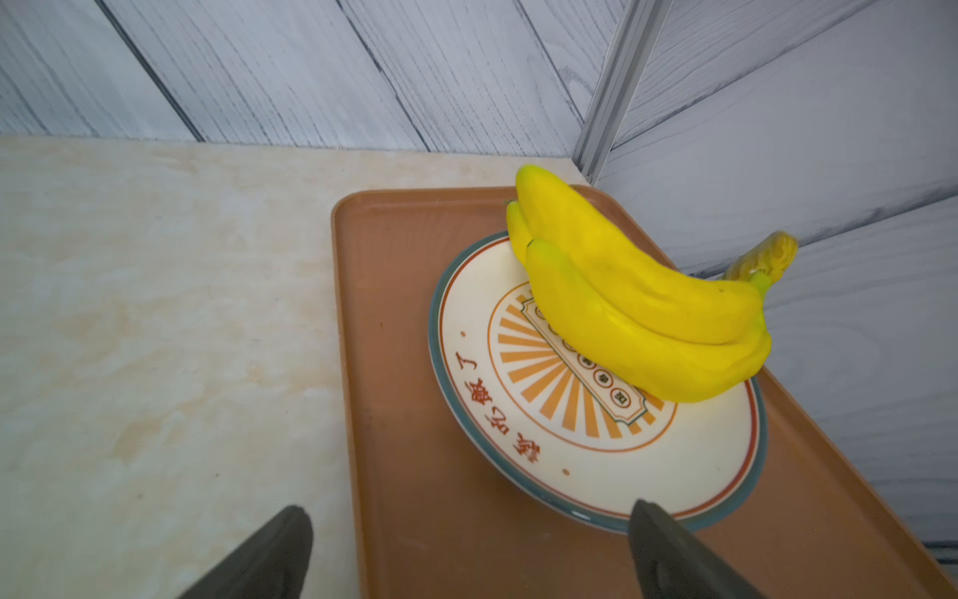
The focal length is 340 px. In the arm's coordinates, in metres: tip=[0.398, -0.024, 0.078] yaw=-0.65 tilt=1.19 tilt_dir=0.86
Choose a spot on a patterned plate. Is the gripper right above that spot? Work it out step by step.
Patterned plate: at (518, 446)
Spot straight below the gripper: (454, 544)
Offset right in the picture ≈ 0.026 m
Offset up in the picture ≈ 0.034 m
Picture right, in the arm's axes = (cos(yaw), sin(yaw)) = (cos(-0.65), sin(-0.65)) = (0.796, -0.605)
Picture up, in the arm's axes = (-sin(yaw), cos(yaw)) = (0.605, 0.796)
Move = offset right × picture right + offset up × picture up = 0.026 × (0.796, -0.605) + 0.034 × (0.605, 0.796) = (0.041, 0.011) m
Target = tip + move = (0.398, -0.024) + (0.041, 0.011) = (0.439, -0.013) m
Length of the move = √(0.041² + 0.011²) = 0.042 m
Lined up (within 0.02 m)? 0.042 ≥ 0.02, so no
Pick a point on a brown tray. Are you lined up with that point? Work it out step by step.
Brown tray: at (416, 519)
Spot straight below the gripper: (454, 544)
Offset right in the picture ≈ -0.017 m
Offset up in the picture ≈ 0.007 m
Picture right, in the arm's axes = (cos(yaw), sin(yaw)) = (cos(-0.65), sin(-0.65)) = (0.796, -0.605)
Picture up, in the arm's axes = (-sin(yaw), cos(yaw)) = (0.605, 0.796)
Move = offset right × picture right + offset up × picture up = -0.017 × (0.796, -0.605) + 0.007 × (0.605, 0.796) = (-0.009, 0.016) m
Target = tip + move = (0.398, -0.024) + (-0.009, 0.016) = (0.389, -0.008) m
Length of the move = √((-0.009)² + 0.016²) = 0.018 m
Lined up (within 0.02 m)? 0.018 < 0.02, so yes
